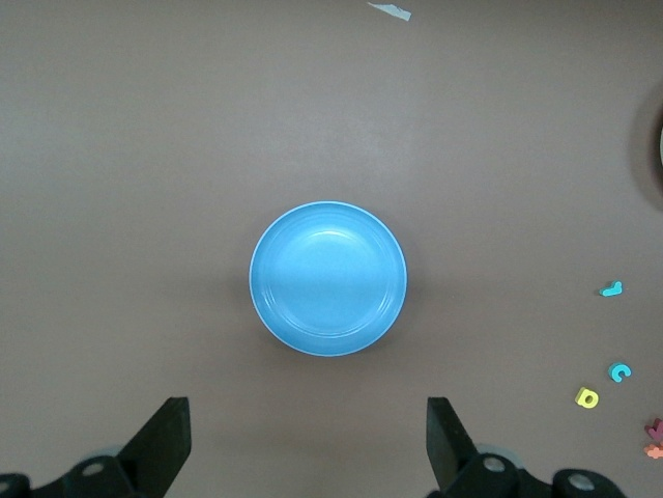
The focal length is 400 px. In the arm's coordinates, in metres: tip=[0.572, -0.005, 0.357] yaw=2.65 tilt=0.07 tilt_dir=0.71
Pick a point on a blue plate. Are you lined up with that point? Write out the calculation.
Blue plate: at (328, 278)
Where the gripper would land: (333, 259)
Offset right in the picture ~ -0.006 m
Offset up in the picture ~ -0.024 m
Picture right, in the arm's axes = (cos(yaw), sin(yaw)) = (cos(2.65), sin(2.65)) = (-0.882, 0.472)
Picture up, in the arm's axes = (-sin(yaw), cos(yaw)) = (-0.472, -0.882)
Move = offset right * picture right + offset up * picture up = -0.006 * (-0.882, 0.472) + (-0.024) * (-0.472, -0.882) = (0.017, 0.018) m
Target = tip + move = (0.572, -0.005) + (0.017, 0.018) = (0.589, 0.013) m
Distance to move = sqrt(0.017**2 + 0.018**2) = 0.025 m
Lined up (within 0.02 m)? 0.025 >= 0.02, so no
